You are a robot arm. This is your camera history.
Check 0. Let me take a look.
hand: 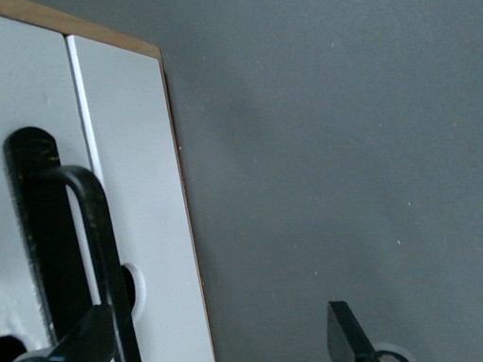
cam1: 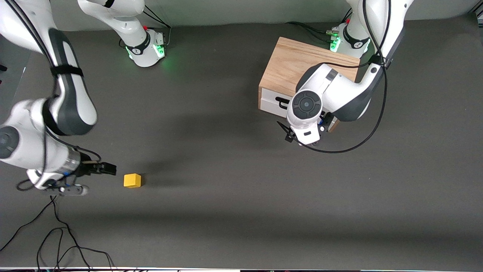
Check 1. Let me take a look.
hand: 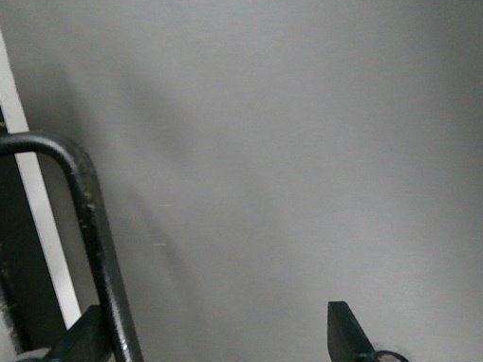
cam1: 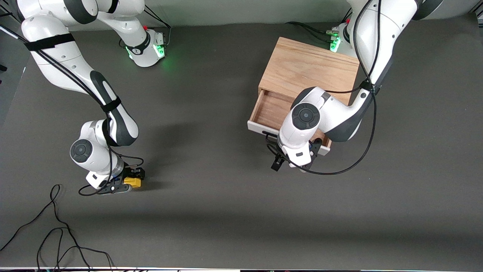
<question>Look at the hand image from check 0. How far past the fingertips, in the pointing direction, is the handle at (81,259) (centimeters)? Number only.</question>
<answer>3.7</answer>
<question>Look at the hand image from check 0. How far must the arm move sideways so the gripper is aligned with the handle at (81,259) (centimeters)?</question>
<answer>7.9 to the left</answer>
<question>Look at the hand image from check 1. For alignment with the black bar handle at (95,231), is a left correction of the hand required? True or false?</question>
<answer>true</answer>
